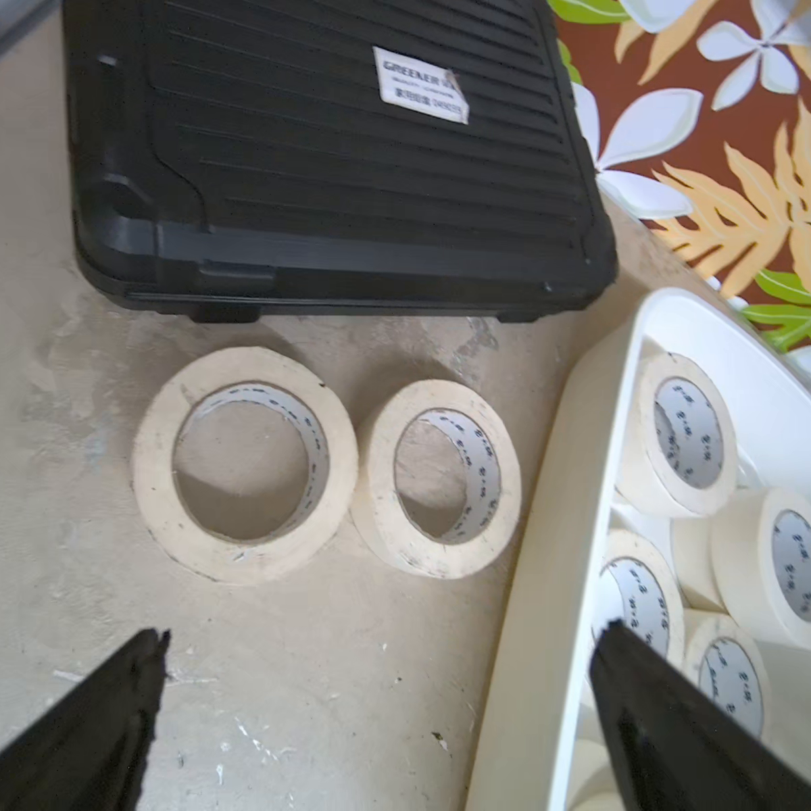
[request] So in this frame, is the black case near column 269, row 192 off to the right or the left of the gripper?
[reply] left
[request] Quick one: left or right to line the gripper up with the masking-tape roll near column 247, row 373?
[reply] left
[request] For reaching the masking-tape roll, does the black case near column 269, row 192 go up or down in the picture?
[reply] down
